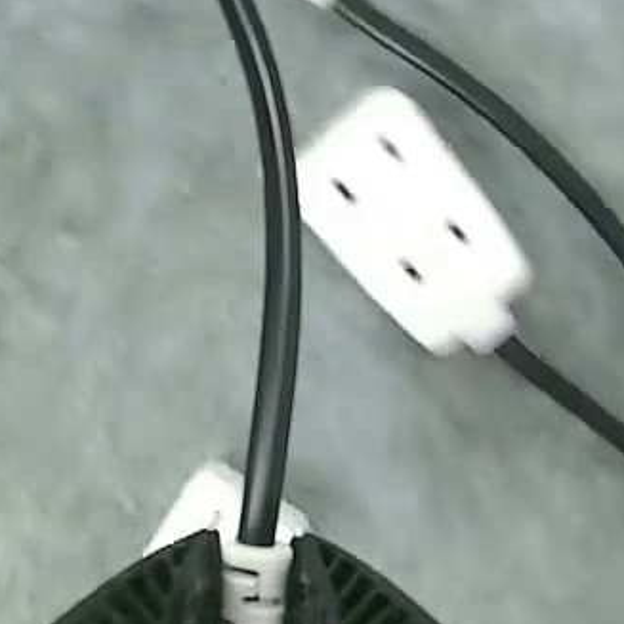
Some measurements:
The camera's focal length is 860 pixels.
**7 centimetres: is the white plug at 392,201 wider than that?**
no

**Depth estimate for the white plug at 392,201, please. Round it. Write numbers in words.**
seventeen centimetres

